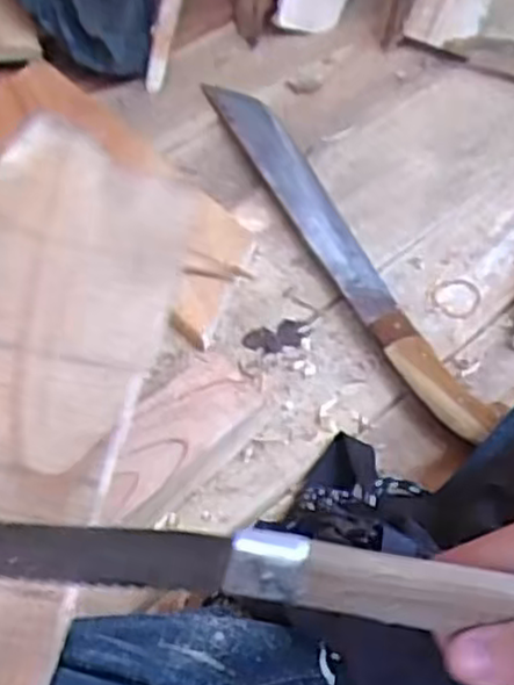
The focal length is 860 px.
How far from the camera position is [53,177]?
0.392m

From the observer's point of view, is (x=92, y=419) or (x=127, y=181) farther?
(x=127, y=181)

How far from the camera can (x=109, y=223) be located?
0.373 m

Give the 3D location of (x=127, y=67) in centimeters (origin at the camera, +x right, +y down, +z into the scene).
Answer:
(-10.9, -23.0, 79.6)

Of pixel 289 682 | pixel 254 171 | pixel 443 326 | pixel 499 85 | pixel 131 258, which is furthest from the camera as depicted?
pixel 499 85

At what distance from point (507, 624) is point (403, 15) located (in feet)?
2.370

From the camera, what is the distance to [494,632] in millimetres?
225

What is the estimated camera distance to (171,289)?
354 millimetres

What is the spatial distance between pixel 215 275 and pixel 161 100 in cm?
23.4

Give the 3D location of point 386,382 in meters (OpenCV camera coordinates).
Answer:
(0.092, 0.028, 0.605)

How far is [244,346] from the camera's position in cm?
63.4

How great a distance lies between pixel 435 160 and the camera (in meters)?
0.767

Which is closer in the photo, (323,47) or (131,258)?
(131,258)

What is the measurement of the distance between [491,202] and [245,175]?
8.11 inches

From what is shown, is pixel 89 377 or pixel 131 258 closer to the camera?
pixel 89 377

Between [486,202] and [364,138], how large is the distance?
0.126m

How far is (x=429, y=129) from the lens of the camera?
78.9 centimetres

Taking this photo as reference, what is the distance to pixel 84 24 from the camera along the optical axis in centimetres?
77.7

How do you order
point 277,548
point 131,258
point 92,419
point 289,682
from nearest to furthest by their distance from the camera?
point 277,548 < point 289,682 < point 92,419 < point 131,258

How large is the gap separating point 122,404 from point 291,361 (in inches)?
12.50

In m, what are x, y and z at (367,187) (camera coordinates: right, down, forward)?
(0.091, -0.124, 0.731)

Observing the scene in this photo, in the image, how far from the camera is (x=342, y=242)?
68.4cm

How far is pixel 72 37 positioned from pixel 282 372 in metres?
0.358
